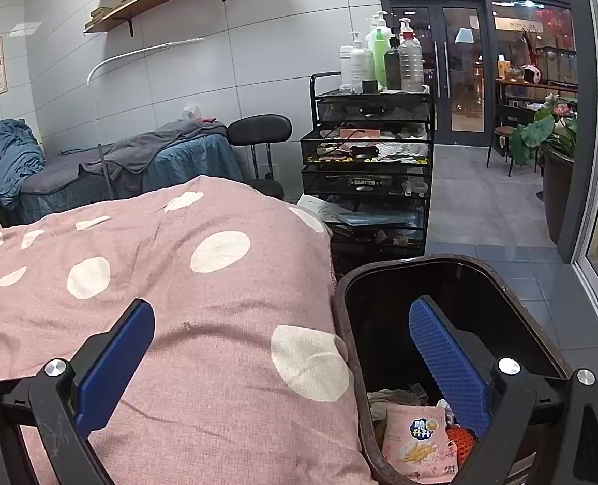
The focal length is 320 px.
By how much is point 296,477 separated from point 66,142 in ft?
9.347

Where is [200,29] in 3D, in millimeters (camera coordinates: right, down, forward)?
(-479, -1051, 1264)

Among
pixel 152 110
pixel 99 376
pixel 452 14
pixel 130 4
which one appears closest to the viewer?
pixel 99 376

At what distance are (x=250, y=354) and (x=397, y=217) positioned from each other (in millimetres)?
713

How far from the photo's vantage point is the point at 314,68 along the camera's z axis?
1217 mm

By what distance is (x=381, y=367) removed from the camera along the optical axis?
46.9 cm

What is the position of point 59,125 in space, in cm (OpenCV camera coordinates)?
(-201.1, -93.7, 197.8)

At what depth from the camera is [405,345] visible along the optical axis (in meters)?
0.452

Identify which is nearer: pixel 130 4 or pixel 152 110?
pixel 130 4

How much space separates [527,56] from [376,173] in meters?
4.179

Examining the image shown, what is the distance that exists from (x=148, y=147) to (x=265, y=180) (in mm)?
537

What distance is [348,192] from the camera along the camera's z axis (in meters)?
0.766

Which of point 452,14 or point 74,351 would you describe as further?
point 452,14

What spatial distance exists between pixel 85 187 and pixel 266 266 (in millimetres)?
1092

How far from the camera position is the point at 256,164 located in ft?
4.739

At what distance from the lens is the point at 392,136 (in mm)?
788

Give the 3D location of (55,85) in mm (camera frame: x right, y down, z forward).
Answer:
(-1996, -1242, 1794)

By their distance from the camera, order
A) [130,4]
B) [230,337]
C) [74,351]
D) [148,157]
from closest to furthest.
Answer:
1. [230,337]
2. [74,351]
3. [148,157]
4. [130,4]

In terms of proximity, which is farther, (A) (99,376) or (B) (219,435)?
(B) (219,435)

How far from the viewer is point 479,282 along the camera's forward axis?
1.175ft

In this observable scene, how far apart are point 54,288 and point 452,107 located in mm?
4485

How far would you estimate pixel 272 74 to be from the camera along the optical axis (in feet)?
4.219

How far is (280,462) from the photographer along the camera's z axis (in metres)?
0.144
